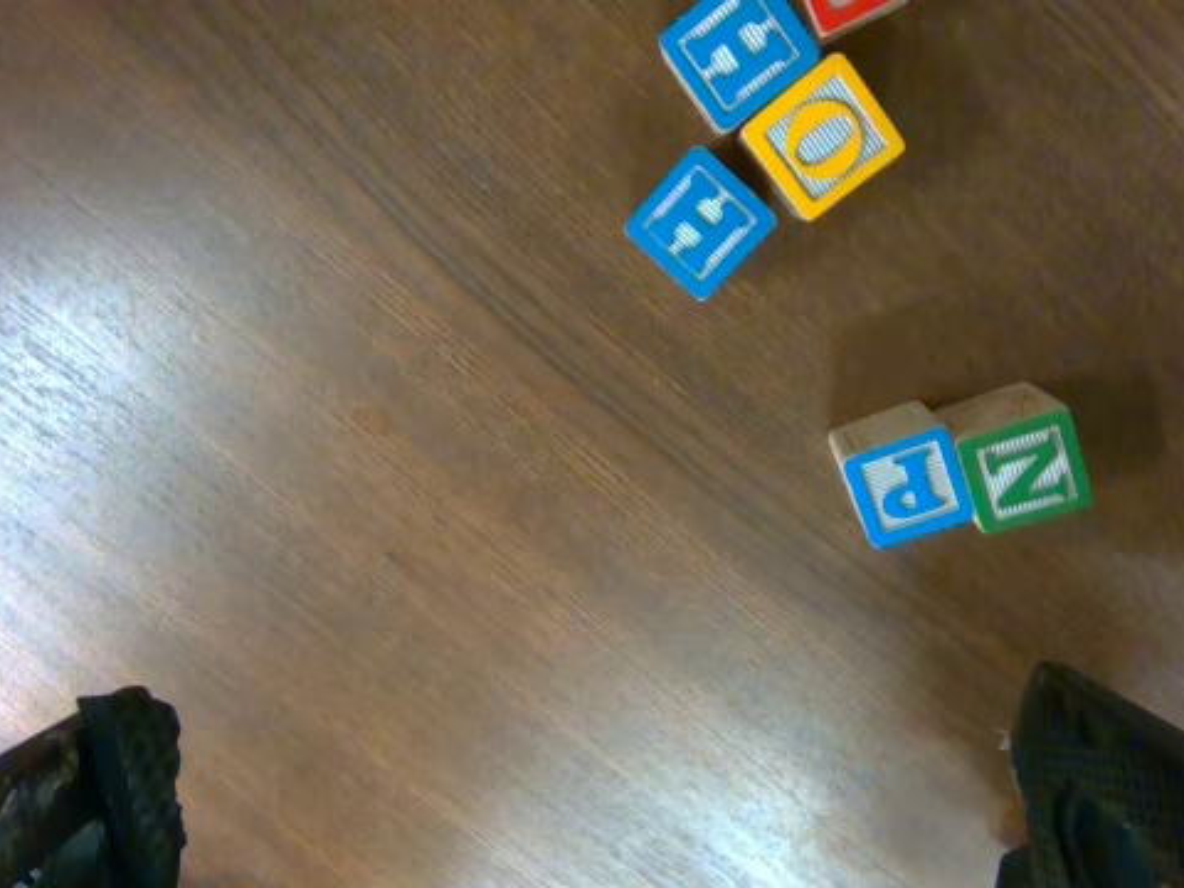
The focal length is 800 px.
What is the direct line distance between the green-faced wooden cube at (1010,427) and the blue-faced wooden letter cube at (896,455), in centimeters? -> About 3.0 centimeters.
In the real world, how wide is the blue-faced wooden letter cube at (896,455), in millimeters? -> It measures about 30 millimeters.
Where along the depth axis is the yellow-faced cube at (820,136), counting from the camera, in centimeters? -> Maybe 20.5 centimeters.
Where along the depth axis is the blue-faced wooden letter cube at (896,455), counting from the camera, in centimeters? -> Looks like 22.5 centimeters.
